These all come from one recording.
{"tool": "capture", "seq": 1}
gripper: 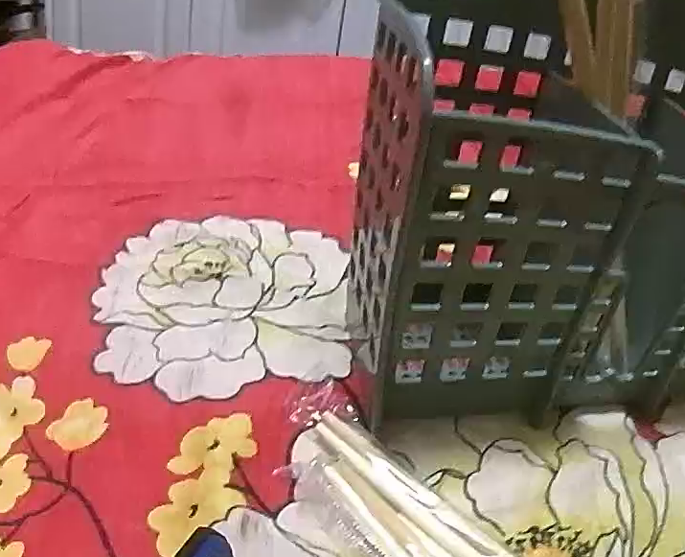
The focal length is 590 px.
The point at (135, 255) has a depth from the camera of 243 mm.
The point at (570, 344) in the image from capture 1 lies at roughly 170 mm from the camera.
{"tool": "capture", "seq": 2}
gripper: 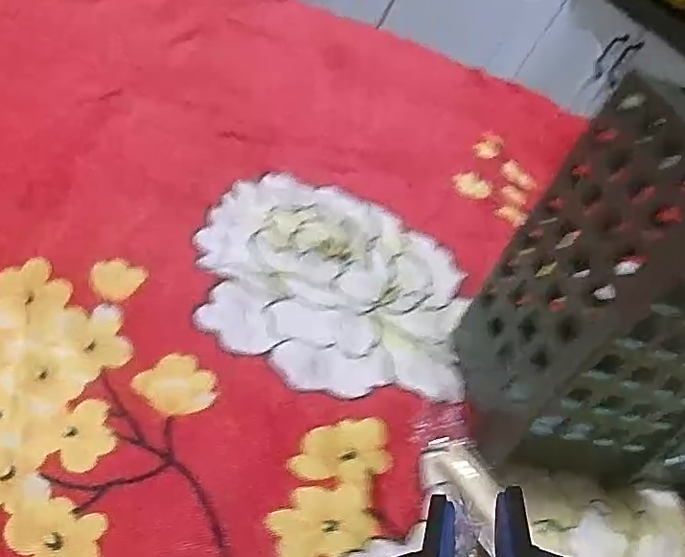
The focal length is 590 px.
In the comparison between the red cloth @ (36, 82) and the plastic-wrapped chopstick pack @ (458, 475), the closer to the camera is the plastic-wrapped chopstick pack.
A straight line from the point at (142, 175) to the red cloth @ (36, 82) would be 87 mm long.
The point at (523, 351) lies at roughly 175 mm from the camera.
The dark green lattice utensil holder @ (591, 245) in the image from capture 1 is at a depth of 151 mm.
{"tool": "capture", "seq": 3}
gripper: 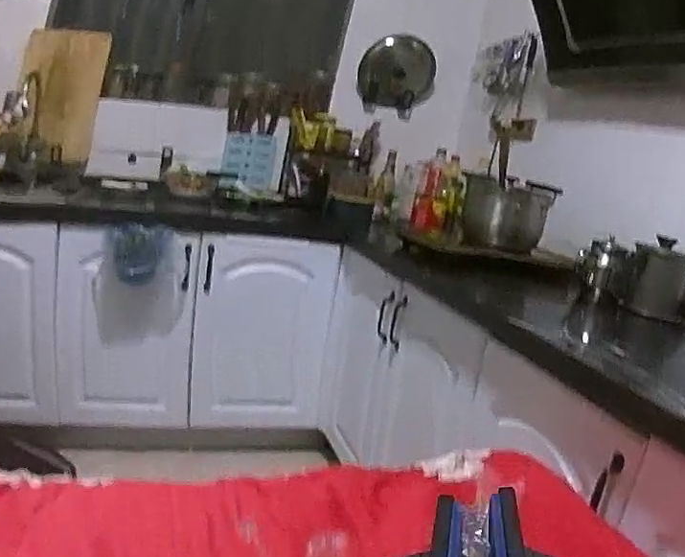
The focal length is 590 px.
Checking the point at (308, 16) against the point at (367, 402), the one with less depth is the point at (367, 402).
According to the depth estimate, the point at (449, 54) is 2193 mm from the camera.
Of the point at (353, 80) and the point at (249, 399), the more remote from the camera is the point at (353, 80).
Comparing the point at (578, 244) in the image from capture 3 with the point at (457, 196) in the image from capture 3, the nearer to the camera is the point at (578, 244) in the image from capture 3.
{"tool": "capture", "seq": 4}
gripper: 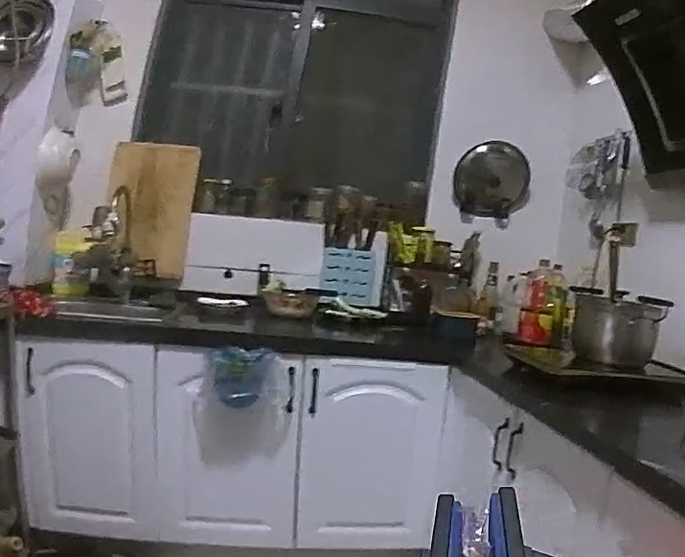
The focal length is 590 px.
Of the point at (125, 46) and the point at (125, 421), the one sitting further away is the point at (125, 46).
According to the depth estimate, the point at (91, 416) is 1501 mm from the camera.
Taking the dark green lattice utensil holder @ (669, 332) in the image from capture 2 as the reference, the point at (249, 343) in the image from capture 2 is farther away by 38 mm.
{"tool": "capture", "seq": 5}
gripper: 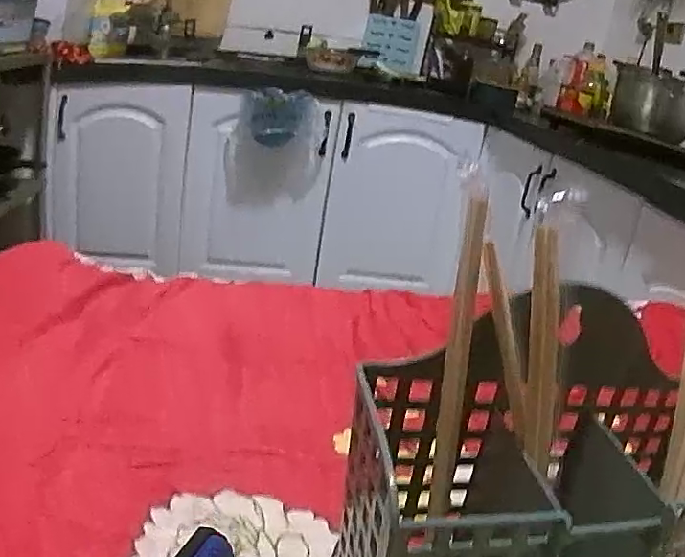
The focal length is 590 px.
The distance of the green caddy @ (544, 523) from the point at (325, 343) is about 308 mm.
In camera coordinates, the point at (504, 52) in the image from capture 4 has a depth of 2161 mm.
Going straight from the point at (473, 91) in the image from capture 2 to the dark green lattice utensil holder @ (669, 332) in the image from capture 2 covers 336 mm.
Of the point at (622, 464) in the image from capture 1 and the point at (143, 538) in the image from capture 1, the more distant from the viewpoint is the point at (622, 464) in the image from capture 1.
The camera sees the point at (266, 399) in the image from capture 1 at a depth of 187 mm.
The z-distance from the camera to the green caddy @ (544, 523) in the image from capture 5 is 172 mm.
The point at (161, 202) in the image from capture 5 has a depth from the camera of 1617 mm.
